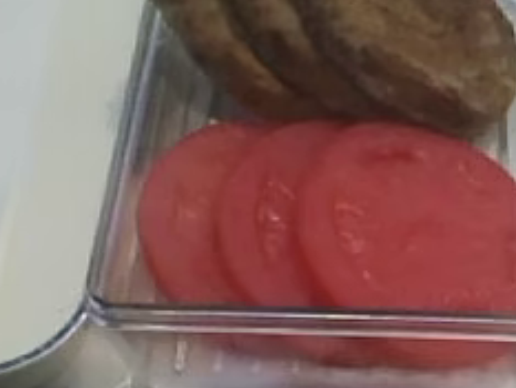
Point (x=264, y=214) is 0.03 metres above the tabletop.
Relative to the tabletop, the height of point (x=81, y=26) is 0.00 metres.
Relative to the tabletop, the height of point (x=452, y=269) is 0.02 metres.
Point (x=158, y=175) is 0.03 metres above the tabletop.
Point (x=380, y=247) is 0.03 metres above the tabletop.
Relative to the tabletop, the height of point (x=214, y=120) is 0.02 metres.
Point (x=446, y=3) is 0.03 metres above the tabletop.
